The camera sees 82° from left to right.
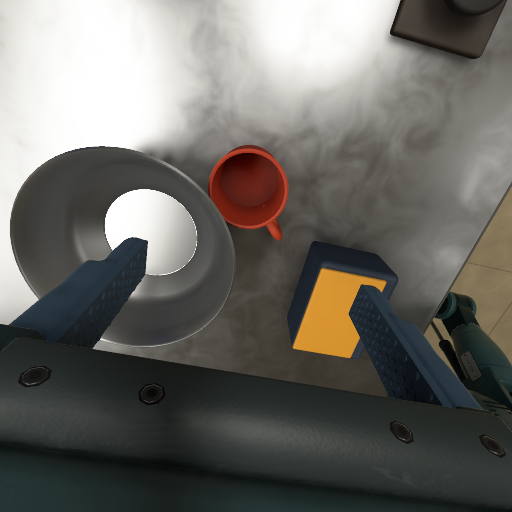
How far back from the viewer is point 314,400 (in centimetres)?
6.2

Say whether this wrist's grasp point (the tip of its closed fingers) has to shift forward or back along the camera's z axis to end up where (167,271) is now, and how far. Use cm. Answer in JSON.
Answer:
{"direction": "forward", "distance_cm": 30.4}

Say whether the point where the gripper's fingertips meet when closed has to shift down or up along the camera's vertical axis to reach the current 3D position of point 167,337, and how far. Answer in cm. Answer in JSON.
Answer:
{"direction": "down", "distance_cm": 10.1}

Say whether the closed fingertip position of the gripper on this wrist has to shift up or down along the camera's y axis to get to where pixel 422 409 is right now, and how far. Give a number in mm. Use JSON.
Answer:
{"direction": "down", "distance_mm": 23}

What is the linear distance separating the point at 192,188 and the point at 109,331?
0.228 m

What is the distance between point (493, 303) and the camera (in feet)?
5.170

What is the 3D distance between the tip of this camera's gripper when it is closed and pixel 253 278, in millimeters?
319

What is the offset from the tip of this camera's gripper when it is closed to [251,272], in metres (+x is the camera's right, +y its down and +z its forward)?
(-0.006, 0.014, 0.314)

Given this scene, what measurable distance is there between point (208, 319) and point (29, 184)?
24.9 cm

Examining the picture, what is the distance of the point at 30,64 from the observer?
13.63 inches

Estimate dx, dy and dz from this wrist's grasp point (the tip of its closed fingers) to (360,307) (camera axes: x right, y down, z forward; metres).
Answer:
(0.054, 0.014, -0.003)

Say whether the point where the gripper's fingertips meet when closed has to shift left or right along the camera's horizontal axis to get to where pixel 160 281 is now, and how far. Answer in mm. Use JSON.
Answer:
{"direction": "left", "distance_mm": 149}

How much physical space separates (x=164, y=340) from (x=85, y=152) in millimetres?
249

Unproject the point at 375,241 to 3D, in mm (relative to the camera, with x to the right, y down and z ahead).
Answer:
(183, -22, 445)

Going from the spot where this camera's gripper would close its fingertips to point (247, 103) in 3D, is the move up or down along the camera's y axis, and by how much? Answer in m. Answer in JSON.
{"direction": "up", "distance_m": 0.203}

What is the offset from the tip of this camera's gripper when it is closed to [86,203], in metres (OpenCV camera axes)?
(-0.228, -0.083, 0.241)

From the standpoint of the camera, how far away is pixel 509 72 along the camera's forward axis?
35.3 cm

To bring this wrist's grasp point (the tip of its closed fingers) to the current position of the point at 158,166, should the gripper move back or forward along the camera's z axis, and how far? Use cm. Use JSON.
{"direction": "forward", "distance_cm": 19.8}

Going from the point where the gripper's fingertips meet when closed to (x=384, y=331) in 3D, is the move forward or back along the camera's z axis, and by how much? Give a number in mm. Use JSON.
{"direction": "back", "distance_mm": 28}

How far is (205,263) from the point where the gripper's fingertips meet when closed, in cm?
29.1
